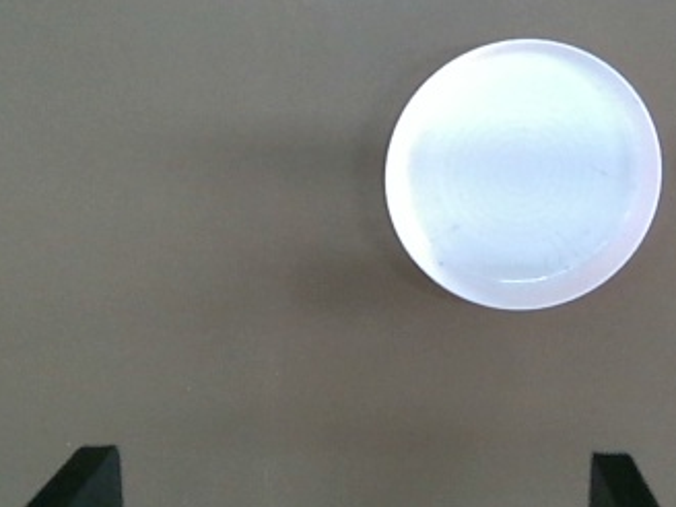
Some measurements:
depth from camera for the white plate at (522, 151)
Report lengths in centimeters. It's roughly 54 centimeters from the lens.
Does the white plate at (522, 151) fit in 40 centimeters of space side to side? Yes
